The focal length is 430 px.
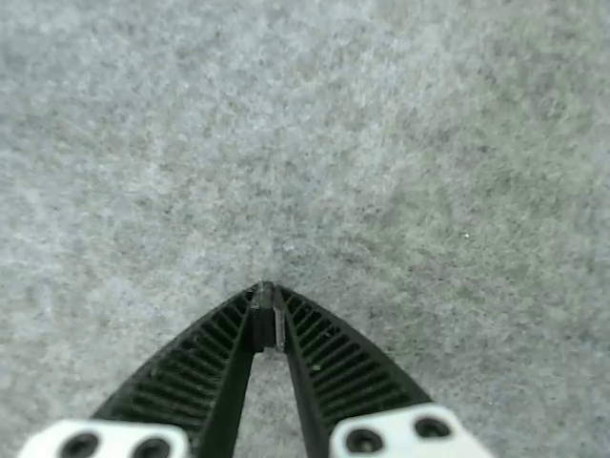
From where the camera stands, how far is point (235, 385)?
97 millimetres

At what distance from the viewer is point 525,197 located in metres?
0.120

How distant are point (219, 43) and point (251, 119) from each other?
0.067 ft

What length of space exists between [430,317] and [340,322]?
35 mm

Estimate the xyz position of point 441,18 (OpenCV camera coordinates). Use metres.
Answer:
(0.037, -0.053, 0.111)

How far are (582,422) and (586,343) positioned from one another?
0.026 metres

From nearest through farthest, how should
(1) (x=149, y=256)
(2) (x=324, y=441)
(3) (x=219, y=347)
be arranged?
(2) (x=324, y=441), (3) (x=219, y=347), (1) (x=149, y=256)

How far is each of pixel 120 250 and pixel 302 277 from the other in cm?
5.1

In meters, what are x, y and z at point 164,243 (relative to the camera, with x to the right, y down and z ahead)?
(-0.036, 0.005, 0.120)

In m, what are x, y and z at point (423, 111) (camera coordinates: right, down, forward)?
(0.034, -0.030, 0.115)

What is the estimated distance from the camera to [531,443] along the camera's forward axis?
13.4 cm

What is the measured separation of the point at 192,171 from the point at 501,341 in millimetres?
101

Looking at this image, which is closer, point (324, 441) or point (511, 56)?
point (324, 441)

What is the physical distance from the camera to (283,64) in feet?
0.369

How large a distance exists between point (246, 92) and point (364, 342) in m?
0.069

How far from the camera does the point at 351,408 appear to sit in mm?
81

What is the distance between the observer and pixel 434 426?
76mm

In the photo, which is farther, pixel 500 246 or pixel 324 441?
pixel 500 246

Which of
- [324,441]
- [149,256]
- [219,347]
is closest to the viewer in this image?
[324,441]

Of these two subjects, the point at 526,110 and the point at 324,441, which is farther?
the point at 526,110

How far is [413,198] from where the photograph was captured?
119mm

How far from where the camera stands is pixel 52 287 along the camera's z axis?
0.399 ft

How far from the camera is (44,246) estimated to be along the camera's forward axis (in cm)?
11.9
